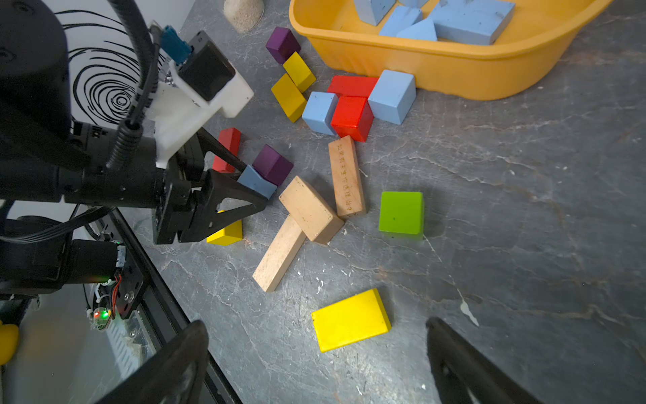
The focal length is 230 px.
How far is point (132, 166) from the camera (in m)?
0.17
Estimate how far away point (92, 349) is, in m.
0.37
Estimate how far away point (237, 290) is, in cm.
26.4
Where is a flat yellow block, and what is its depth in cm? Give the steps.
Position in the image: (350, 320)
Edge pixels: (315, 331), (385, 309)
Apparent size = √((385 - 315)² + (331 - 309)²) = 73 px
Real size ≈ 6.2 cm
Depth = focal length · real size / apparent size = 230 · 6.2 / 73 = 19.5 cm
